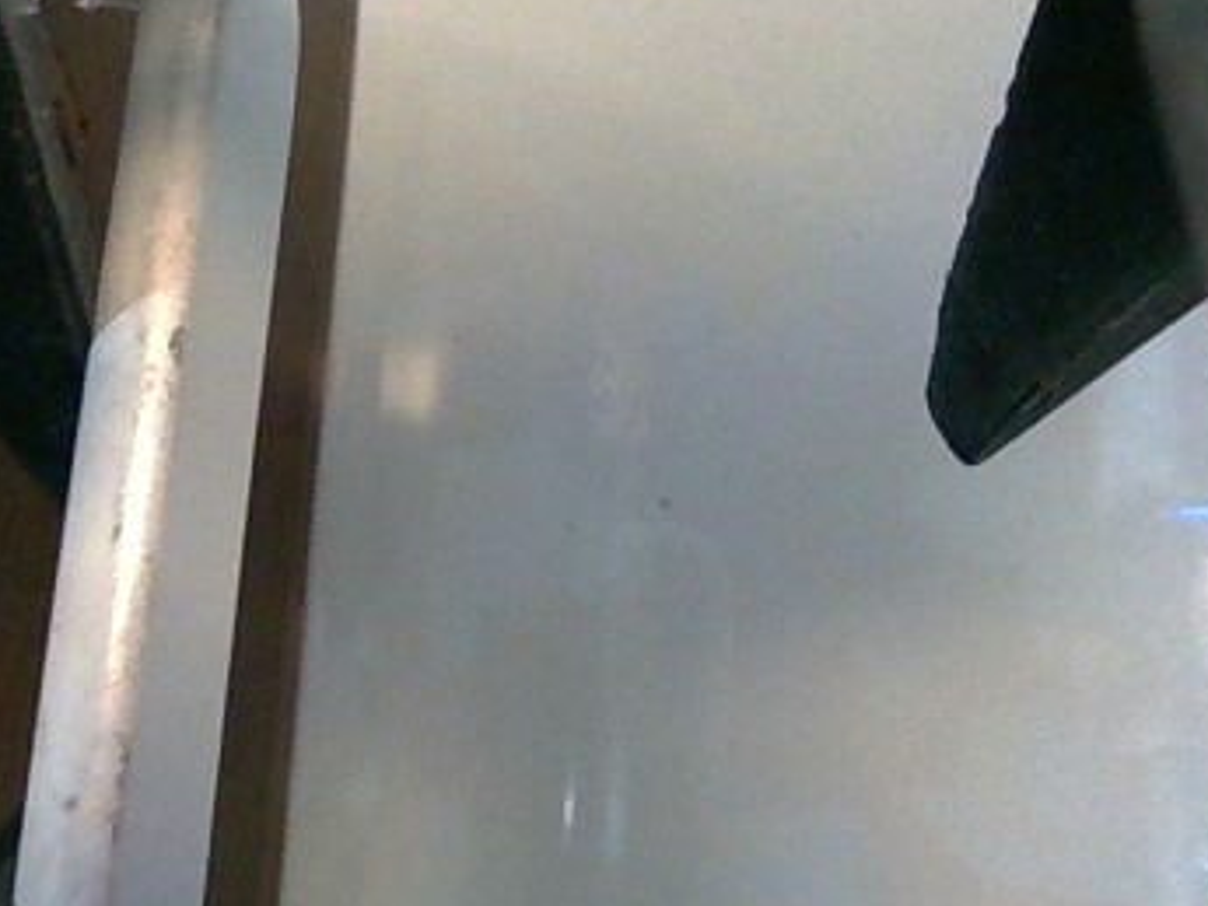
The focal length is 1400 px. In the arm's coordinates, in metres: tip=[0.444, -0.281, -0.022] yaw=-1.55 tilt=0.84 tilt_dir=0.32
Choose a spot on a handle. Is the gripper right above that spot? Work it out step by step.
Handle: pixel (117, 592)
Spot straight below the gripper: (834, 888)
Gap right in the image ≈ -0.026 m
Gap up in the image ≈ 0.013 m
Image right, in the arm's axes = (cos(yaw), sin(yaw)) = (cos(-1.55), sin(-1.55)) = (0.021, -1.000)
Image up, in the arm's axes = (-sin(yaw), cos(yaw)) = (1.000, 0.021)
Move = gap right × image right + gap up × image up = -0.026 × (0.021, -1.000) + 0.013 × (1.000, 0.021) = (0.012, 0.026) m
Goal = tip + move = (0.444, -0.281) + (0.012, 0.026) = (0.456, -0.255) m
Distance to move = √(0.012² + 0.026²) = 0.029 m
Lined up (within 0.02 m)? 0.029 ≥ 0.02, so no
